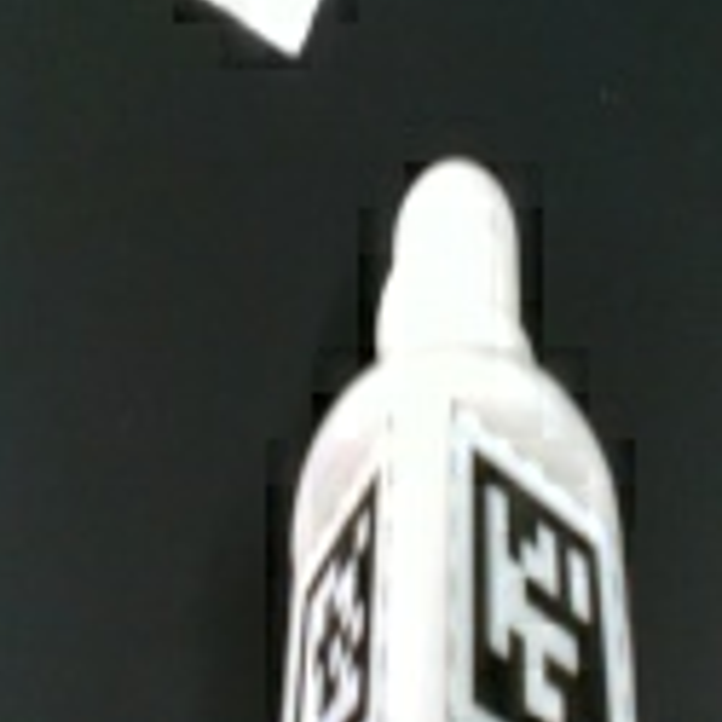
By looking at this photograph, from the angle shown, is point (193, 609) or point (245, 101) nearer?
point (193, 609)

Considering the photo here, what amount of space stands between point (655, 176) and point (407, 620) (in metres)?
0.104

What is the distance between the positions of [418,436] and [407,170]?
0.075m

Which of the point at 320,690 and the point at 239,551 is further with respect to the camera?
the point at 239,551

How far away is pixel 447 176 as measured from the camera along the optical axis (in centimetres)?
14.3

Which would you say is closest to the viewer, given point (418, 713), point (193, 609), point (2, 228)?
point (418, 713)

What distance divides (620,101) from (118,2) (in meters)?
0.104

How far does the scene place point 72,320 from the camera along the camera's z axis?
0.166 m

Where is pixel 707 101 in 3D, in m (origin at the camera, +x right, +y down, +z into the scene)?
(0.071, -0.030, 0.188)

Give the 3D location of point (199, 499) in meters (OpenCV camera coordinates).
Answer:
(-0.028, 0.013, 0.155)

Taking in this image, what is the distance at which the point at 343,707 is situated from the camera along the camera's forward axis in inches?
4.10

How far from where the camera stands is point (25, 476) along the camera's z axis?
156 millimetres

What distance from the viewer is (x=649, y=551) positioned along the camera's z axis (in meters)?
0.155

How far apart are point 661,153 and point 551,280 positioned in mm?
30

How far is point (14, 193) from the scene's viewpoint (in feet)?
0.575

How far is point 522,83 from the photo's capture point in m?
0.188

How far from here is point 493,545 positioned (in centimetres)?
10.5

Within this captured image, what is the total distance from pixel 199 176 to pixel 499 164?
0.193ft

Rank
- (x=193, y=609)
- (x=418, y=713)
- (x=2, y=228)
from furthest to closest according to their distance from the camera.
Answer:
1. (x=2, y=228)
2. (x=193, y=609)
3. (x=418, y=713)

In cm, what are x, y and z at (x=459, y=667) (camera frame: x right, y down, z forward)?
(1.1, 1.8, 9.7)

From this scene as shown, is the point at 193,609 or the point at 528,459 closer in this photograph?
the point at 528,459

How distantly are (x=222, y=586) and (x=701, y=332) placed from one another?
92 mm

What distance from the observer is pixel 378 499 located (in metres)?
0.110
